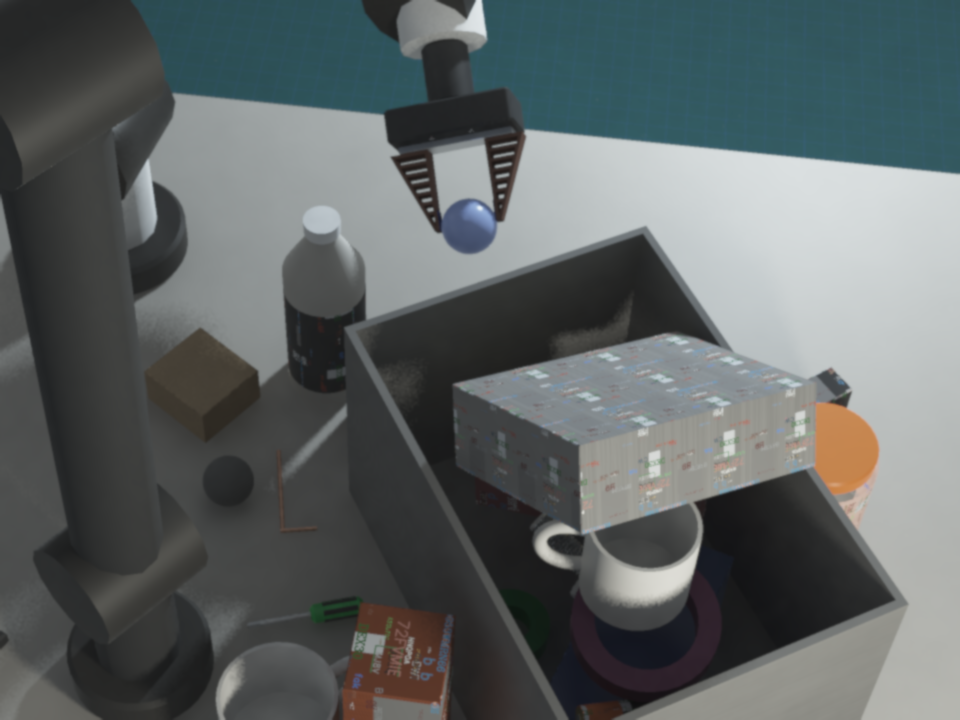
the screwdriver located at x=320, y=612 z-depth ... 1.5 metres
front-most of the surface at x=68, y=197, the ball located at x=228, y=481 ... The surface at x=68, y=197
farther from camera (the surface at x=343, y=231 vs the surface at x=560, y=483) ... The surface at x=343, y=231
the surface at x=156, y=221 vs the mug located at x=635, y=546 farther ... The surface at x=156, y=221
the surface at x=852, y=671 depth ... 1.4 metres
